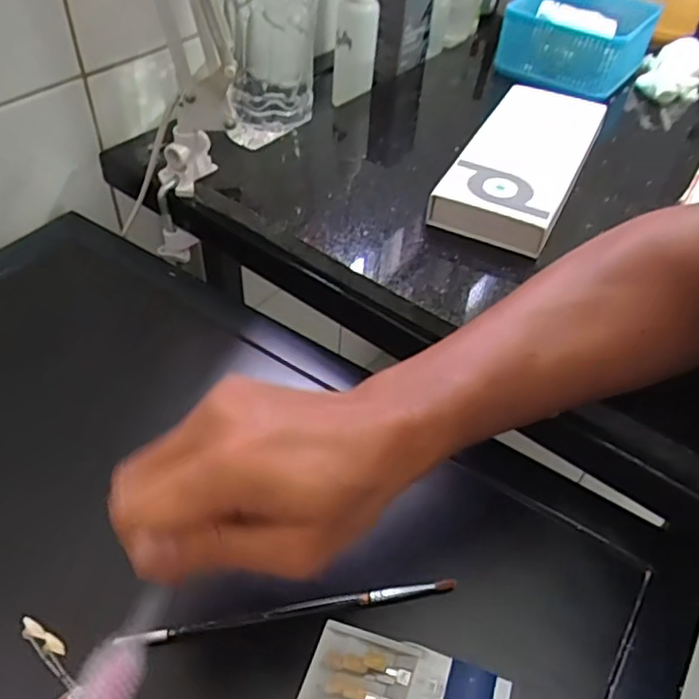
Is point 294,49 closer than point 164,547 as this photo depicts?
No

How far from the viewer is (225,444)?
0.257m

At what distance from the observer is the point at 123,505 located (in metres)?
0.258

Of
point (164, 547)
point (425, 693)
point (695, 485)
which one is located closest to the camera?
point (164, 547)

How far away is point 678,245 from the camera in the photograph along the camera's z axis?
35.3 cm

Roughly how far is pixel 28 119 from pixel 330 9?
1.252ft

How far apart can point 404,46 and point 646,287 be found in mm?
457

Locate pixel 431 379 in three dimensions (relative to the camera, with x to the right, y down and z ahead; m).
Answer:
(0.042, 0.015, 0.323)

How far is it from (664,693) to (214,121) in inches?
19.30

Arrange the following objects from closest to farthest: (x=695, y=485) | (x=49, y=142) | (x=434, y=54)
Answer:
(x=695, y=485) < (x=49, y=142) < (x=434, y=54)

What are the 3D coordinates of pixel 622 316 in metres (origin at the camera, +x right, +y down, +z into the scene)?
(0.144, -0.017, 0.335)

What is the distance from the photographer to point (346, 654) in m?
0.330

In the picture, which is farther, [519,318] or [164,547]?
[519,318]

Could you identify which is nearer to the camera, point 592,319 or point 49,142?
point 592,319

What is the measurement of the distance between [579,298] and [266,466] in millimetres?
198

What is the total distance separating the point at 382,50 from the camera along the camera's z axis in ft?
2.209

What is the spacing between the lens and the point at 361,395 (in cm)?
32.0

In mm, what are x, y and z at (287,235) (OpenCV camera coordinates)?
(-47, -86, 479)

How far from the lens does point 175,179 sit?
20.98 inches

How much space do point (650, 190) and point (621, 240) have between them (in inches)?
8.49

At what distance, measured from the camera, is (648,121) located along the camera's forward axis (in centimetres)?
65.8

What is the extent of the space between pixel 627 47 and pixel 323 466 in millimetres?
575

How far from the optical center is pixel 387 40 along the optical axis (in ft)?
2.182
